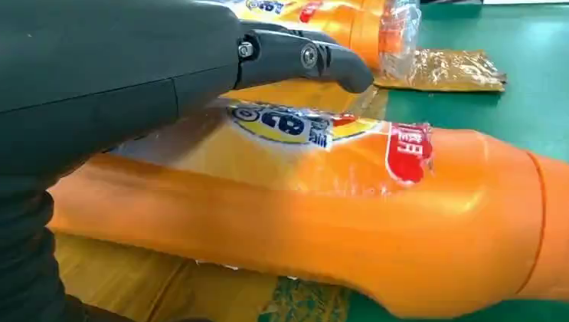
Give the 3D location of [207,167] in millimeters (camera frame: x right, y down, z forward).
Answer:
(-34, 3, 142)

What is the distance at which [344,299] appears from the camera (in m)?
0.18

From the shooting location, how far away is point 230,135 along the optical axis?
0.14 m

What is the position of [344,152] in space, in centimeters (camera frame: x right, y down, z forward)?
(2.5, -0.3, 13.6)

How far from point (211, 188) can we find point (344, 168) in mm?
57

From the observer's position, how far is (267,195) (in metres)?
0.14

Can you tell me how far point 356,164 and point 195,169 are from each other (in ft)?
0.22

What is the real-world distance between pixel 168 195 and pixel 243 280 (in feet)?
0.25

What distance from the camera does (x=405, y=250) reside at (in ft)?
0.41

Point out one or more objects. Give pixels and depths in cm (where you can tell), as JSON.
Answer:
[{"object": "yellow sheet", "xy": [203, 296]}, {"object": "orange bottle", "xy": [334, 211], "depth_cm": 13.1}]

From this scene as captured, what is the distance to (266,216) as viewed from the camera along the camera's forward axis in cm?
13.7

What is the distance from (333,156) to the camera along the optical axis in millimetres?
136

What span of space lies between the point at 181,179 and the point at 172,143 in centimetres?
1.6

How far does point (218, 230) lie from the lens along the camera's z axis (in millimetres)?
142

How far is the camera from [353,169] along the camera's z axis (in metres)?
0.13
